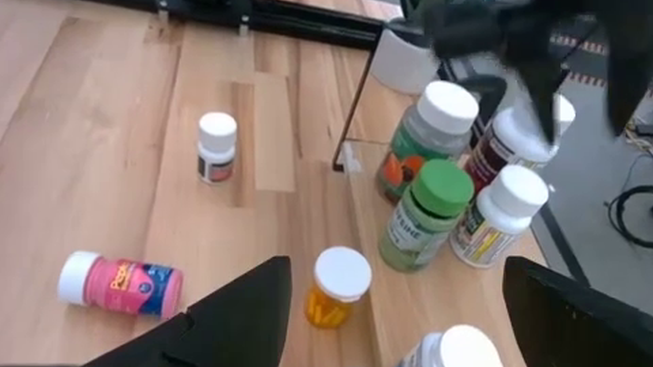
Operator: If I'm looking through this camera, how far away is the spot at (354,163)?
Robot: The scene depth at the spot at (354,163) is 46 centimetres.
Operator: Where along the depth axis is the spot at (244,137), counting from the camera?
Robot: Relative to the camera, the spot at (244,137) sits at a depth of 51 centimetres.
Operator: What's the z-distance of the spot at (290,233) from the camera?
Robot: From where the picture was taken, the spot at (290,233) is about 43 centimetres away.
Operator: How far is the spot at (31,165) from me, looking through this camera?
Robot: The spot at (31,165) sits 42 centimetres from the camera.
Operator: Checking: how far is the spot at (290,233) from the spot at (514,201)?
Robot: The straight-line distance between the spot at (290,233) and the spot at (514,201) is 21 centimetres.
Operator: Compute the norm of the vector from the spot at (31,165) to the spot at (354,163).
Robot: The distance from the spot at (31,165) to the spot at (354,163) is 30 centimetres.
